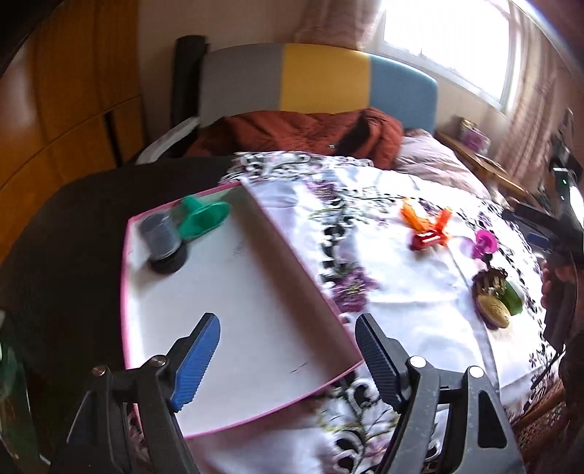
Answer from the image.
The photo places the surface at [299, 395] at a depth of 0.16 m.
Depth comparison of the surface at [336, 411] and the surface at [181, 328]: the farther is the surface at [181, 328].
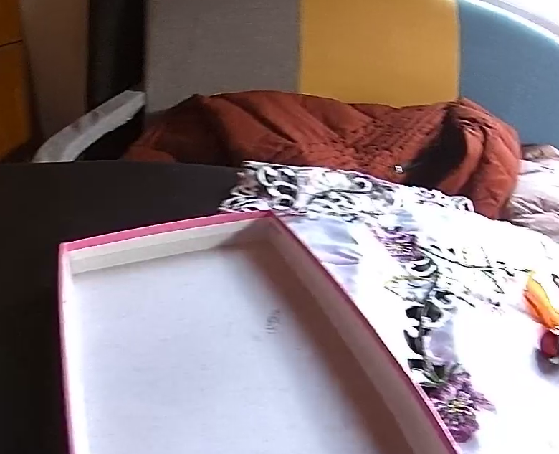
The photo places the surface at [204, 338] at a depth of 0.29 m.
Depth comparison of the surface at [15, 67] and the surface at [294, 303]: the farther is the surface at [15, 67].
